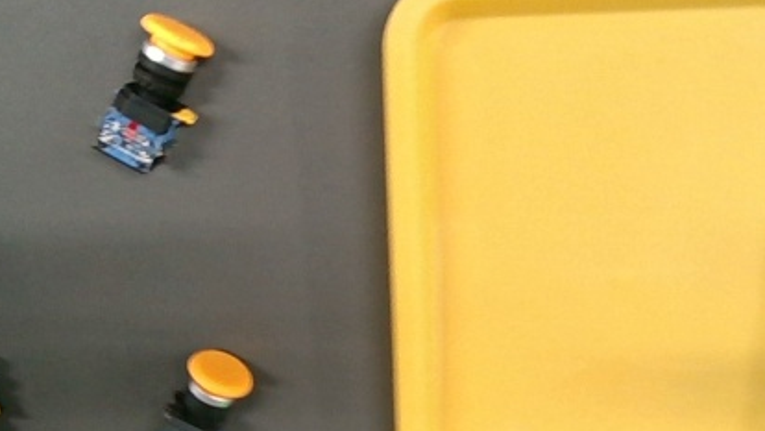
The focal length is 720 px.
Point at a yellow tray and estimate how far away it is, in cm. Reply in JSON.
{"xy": [656, 158], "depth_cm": 39.0}
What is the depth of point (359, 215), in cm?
41.5
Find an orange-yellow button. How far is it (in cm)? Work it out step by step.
Position in the image: (220, 372)
Opposite edges: (189, 374), (250, 374)
Size in pixels = 250 − 189 = 61 px
Actual size ≈ 3.7 cm
Depth = focal length × actual size / size in pixels = 720 × 3.7 / 61 = 43.7 cm
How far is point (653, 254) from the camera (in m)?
0.406
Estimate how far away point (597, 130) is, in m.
0.388
